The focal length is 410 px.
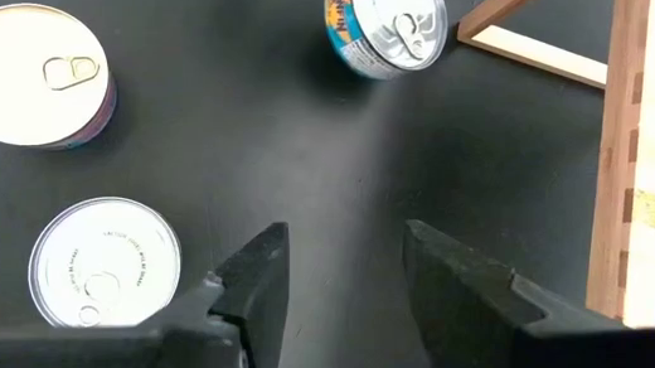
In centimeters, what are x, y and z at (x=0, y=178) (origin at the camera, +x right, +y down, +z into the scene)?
(-21.6, -0.4, 25.4)

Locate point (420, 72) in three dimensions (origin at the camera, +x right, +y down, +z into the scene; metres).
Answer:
(0.078, -0.095, 0.352)

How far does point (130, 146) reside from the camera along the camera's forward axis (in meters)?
0.28

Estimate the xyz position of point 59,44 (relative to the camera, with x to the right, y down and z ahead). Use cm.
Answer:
(-16.1, -8.3, 23.2)

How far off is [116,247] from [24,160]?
0.300 ft

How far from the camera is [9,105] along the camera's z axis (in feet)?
0.72

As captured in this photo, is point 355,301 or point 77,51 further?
point 355,301

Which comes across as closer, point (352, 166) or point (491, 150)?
point (352, 166)

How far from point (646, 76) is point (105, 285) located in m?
0.30

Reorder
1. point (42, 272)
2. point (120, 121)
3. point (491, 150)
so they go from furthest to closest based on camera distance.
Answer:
point (491, 150)
point (120, 121)
point (42, 272)

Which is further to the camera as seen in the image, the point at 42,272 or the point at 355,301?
the point at 355,301

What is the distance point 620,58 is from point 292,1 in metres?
0.23

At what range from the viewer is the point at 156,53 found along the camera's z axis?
0.950 ft

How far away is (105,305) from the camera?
0.24 m

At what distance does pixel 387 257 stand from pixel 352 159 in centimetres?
8.3

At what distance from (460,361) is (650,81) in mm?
181

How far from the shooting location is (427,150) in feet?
1.14

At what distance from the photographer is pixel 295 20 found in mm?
323

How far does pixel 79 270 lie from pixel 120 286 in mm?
26

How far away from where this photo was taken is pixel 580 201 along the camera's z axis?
389mm

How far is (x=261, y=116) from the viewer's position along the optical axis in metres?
0.31

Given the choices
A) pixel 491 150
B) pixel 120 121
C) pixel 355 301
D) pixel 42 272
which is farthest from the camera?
pixel 491 150

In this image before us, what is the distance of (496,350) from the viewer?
0.06 m
